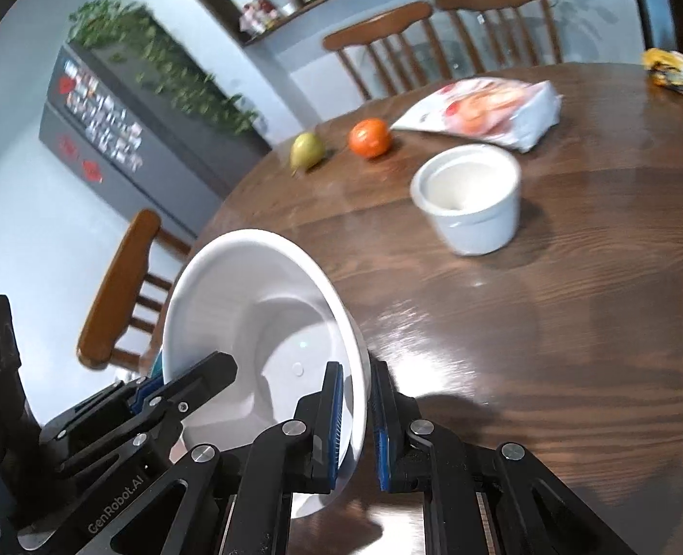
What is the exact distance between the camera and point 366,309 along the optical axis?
0.873 ft

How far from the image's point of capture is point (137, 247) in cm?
61.1

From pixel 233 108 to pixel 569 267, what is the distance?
4.844 ft

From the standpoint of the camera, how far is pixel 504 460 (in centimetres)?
5.7

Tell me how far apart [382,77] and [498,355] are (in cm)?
114.9

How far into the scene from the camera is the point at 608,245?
0.169 metres

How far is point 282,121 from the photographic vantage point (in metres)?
1.293

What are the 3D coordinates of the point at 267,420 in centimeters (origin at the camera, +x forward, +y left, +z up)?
(15.0, 4.3, -7.9)

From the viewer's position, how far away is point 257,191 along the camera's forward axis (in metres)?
0.562

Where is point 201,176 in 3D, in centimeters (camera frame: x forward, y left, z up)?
(113.7, 60.3, 43.9)

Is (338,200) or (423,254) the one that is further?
(338,200)

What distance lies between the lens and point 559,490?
42mm

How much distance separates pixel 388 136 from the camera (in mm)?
373

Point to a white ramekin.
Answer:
[473,203]

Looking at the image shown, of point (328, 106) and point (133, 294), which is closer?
point (133, 294)

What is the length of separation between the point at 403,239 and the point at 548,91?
0.245 meters

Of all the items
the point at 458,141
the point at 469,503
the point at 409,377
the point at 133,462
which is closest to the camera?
the point at 469,503

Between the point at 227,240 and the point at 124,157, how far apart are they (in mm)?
1435
